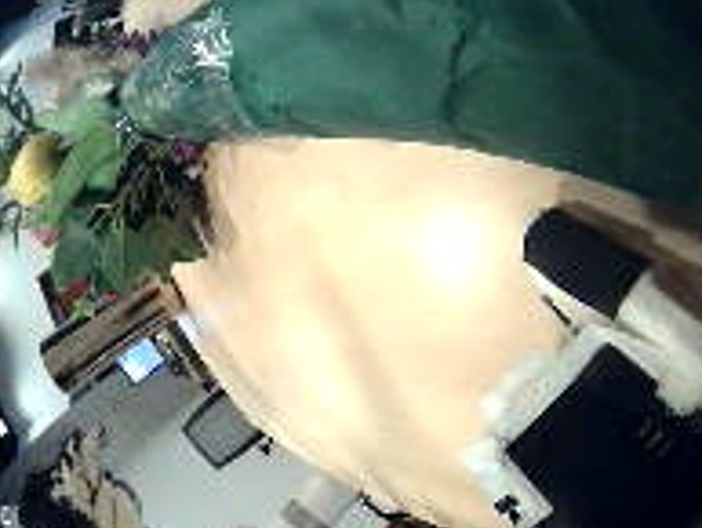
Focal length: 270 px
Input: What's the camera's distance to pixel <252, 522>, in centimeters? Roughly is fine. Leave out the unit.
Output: 150
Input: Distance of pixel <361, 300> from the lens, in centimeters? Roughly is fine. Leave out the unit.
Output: 14
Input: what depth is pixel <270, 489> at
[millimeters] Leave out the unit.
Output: 1754
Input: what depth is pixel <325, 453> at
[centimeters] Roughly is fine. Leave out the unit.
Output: 36
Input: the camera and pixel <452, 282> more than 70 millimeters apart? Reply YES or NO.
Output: YES
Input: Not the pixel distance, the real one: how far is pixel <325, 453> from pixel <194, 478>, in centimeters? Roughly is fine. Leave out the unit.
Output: 241
